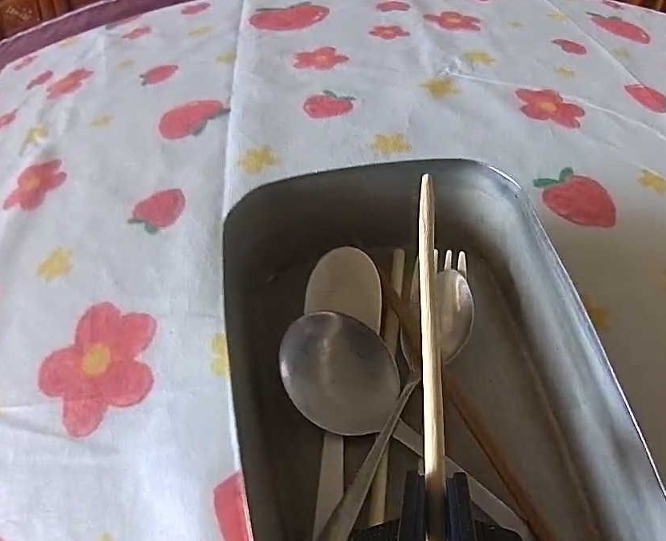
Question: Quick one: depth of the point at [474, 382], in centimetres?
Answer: 19.6 cm

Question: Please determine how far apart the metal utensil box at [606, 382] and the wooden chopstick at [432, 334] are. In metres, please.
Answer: 0.062 m

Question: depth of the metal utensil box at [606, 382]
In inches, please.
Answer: 5.5 in

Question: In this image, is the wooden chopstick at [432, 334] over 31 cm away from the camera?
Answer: no

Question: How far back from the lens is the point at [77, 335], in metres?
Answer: 0.229 m

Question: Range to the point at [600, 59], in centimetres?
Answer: 40.3 cm

